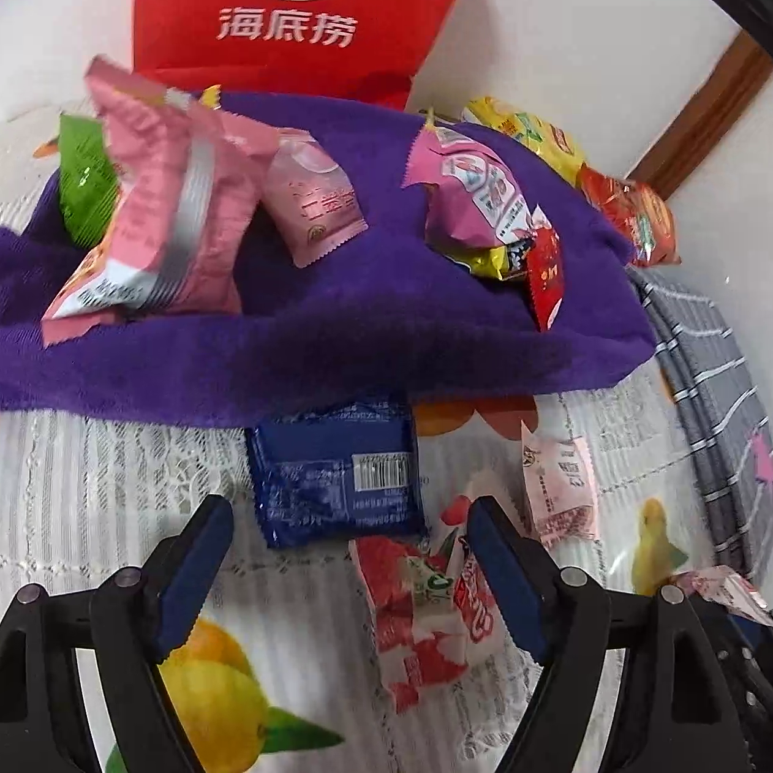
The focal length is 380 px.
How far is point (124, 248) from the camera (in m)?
0.082
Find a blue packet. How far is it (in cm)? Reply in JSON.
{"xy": [337, 473], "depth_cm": 11.9}
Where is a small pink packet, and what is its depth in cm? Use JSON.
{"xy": [558, 473], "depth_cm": 13.5}
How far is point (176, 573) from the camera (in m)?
0.072
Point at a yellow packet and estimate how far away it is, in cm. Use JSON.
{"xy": [548, 141], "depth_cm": 28.4}
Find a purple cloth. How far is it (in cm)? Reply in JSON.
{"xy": [310, 318], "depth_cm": 11.4}
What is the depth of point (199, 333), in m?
0.101
